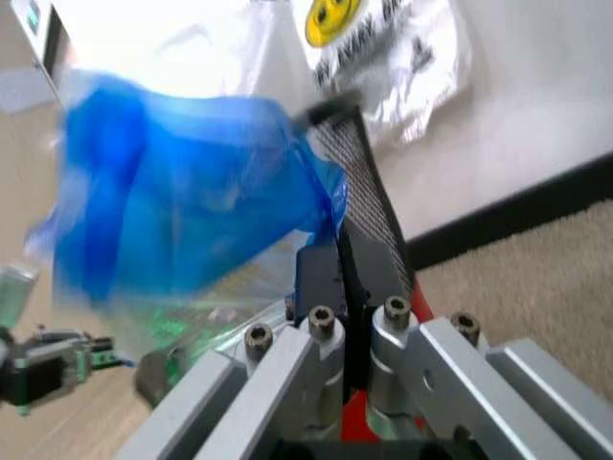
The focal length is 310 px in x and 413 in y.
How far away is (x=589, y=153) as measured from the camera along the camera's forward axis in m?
0.413

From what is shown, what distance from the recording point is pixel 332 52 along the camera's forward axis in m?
0.499

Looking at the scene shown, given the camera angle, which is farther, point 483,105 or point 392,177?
point 392,177

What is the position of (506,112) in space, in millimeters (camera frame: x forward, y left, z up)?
(444, -293, 130)

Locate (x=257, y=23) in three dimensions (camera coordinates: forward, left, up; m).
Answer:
(0.595, 0.089, 0.301)

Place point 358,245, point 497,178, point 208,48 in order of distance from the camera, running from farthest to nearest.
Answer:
point 208,48 → point 497,178 → point 358,245

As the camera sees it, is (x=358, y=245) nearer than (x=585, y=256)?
Yes

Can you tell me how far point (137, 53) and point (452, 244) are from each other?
85.0cm

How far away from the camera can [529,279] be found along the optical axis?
40.7 centimetres

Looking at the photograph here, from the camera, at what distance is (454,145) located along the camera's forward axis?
0.493m

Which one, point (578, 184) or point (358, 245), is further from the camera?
point (578, 184)

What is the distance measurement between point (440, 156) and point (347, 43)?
0.204 metres

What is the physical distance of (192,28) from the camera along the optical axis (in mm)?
695

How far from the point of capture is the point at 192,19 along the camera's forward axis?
68.5 centimetres

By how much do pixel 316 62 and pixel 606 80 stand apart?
0.386 m

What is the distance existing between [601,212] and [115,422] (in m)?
1.425

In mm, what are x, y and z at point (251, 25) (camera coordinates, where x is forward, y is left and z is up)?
(593, 99, 298)

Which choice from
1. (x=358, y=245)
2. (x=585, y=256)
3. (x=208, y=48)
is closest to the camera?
(x=358, y=245)

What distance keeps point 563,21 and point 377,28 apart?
0.230 m

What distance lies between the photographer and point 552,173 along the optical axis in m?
0.441

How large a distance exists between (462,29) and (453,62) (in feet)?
0.098

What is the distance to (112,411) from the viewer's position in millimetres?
1274

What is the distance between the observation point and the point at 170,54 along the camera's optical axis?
2.490 feet
